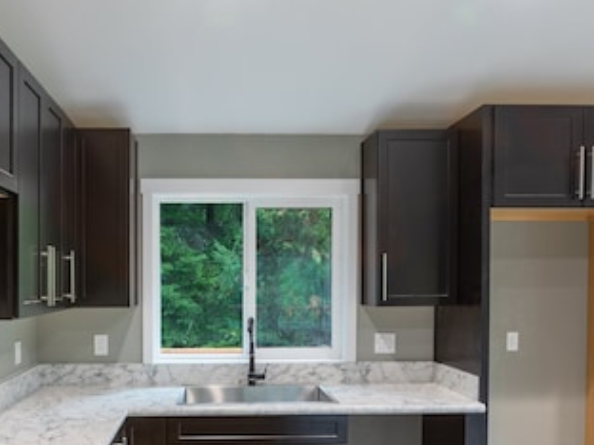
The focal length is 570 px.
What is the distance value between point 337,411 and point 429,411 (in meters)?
0.45

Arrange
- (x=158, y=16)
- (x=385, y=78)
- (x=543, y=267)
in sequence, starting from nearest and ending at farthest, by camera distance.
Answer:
(x=158, y=16) → (x=385, y=78) → (x=543, y=267)

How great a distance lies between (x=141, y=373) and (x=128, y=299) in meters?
0.57

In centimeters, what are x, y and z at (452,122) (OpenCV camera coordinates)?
(88, -59, 363)

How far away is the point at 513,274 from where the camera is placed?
3.71 metres

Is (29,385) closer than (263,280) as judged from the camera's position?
Yes

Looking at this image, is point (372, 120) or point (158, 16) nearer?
point (158, 16)

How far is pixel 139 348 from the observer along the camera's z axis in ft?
11.0

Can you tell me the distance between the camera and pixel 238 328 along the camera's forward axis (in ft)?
11.7

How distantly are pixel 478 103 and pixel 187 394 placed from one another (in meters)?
2.34

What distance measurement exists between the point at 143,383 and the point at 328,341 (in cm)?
118

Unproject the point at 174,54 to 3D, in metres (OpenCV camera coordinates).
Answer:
(-0.61, -0.82, 2.74)

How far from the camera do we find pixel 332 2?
259cm

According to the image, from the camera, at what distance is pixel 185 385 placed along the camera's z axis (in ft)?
11.0

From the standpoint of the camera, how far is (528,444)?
3.71m

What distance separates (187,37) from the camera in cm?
265

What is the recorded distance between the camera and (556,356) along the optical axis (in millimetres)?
3749

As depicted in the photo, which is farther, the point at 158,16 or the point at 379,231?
the point at 379,231

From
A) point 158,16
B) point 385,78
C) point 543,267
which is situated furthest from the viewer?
point 543,267

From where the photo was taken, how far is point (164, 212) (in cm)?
352

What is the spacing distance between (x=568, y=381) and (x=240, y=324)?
1.97 metres

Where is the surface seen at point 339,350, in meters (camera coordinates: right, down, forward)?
(0.24, 0.80, 3.61)

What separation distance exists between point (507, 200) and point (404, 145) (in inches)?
23.7
